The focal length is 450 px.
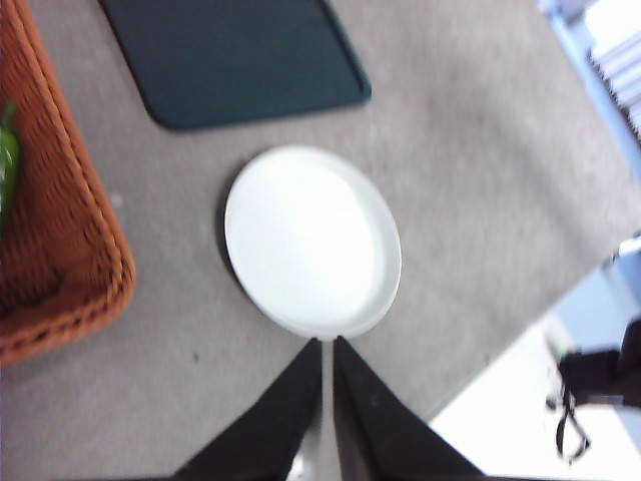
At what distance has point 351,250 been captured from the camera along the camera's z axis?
1.489ft

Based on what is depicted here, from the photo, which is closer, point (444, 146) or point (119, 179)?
point (119, 179)

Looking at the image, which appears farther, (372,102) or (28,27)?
(372,102)

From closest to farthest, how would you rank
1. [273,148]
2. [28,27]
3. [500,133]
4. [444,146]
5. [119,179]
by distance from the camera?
[28,27] < [119,179] < [273,148] < [444,146] < [500,133]

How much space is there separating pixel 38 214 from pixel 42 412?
127mm

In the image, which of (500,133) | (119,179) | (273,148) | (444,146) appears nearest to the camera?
(119,179)

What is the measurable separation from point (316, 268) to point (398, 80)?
30.3 cm

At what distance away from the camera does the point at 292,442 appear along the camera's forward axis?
7.6 cm

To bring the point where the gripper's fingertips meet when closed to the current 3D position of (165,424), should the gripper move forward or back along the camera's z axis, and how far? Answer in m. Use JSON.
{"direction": "forward", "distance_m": 0.197}

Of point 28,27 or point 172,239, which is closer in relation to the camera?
point 28,27

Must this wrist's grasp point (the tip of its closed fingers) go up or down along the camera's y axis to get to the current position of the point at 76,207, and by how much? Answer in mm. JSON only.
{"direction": "up", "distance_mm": 51}

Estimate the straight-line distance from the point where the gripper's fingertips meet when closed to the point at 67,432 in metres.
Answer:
0.252

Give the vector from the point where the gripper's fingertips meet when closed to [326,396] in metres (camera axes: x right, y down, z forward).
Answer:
(-0.003, 0.103, 0.267)

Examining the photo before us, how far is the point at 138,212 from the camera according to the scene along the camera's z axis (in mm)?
359

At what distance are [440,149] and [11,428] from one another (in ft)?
1.695

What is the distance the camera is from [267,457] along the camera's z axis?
2.79 inches

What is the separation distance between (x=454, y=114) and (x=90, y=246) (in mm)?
506

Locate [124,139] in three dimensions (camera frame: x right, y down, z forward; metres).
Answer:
(-0.166, -0.083, 0.373)

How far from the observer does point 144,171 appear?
0.373 m

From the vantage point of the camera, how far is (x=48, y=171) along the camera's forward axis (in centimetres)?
29.4

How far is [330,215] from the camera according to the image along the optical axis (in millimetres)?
454

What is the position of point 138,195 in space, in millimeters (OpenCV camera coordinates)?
(-151, -36, 364)

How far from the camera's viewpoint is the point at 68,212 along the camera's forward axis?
0.957ft

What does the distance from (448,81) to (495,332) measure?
0.356 metres

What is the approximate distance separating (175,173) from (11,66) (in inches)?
5.19

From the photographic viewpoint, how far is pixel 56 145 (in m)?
0.286

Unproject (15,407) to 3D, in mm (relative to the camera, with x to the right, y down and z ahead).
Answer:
(-192, 102, 280)
